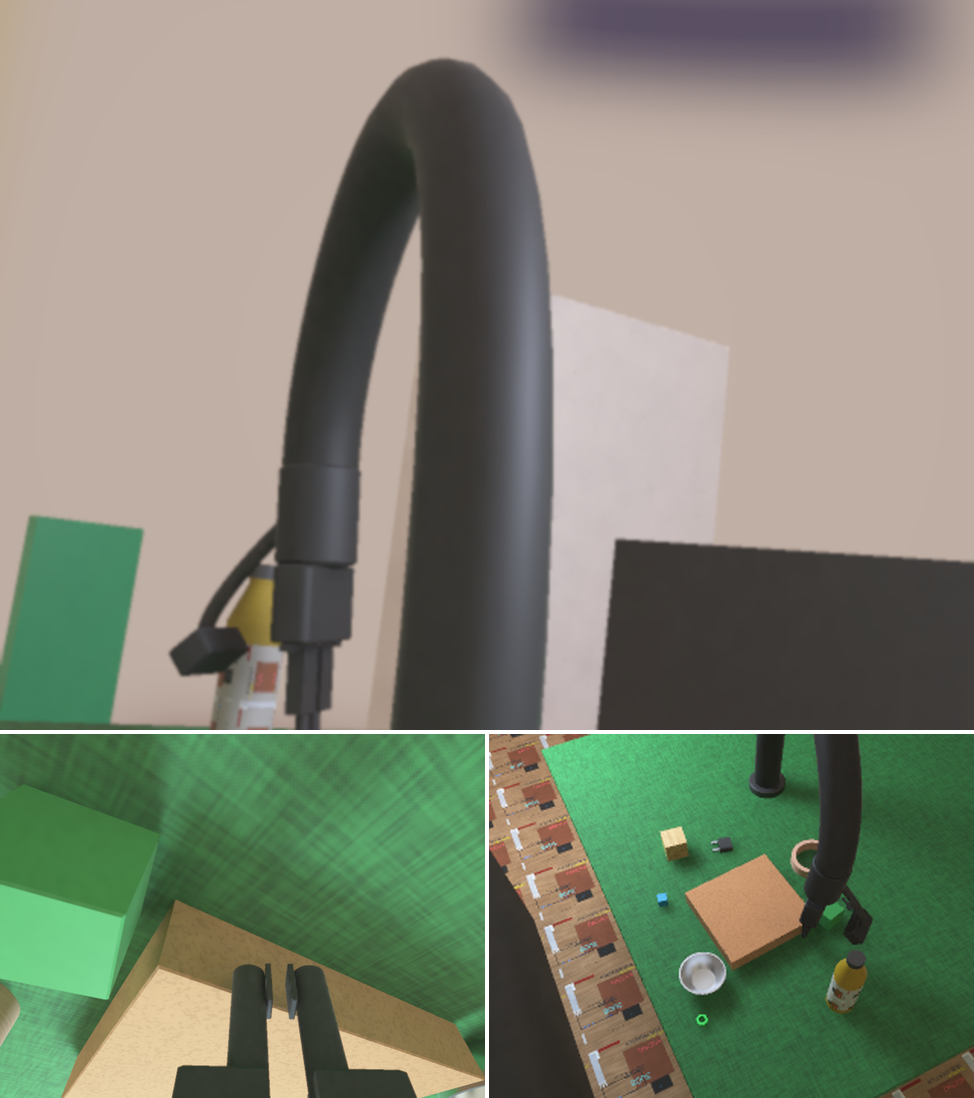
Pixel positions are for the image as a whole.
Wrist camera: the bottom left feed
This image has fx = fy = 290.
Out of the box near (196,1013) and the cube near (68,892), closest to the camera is the cube.
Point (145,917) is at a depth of 5 inches.
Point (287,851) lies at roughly 4 inches from the camera.
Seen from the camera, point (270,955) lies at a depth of 5 inches.
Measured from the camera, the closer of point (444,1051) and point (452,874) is point (452,874).
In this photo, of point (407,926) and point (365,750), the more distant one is point (407,926).
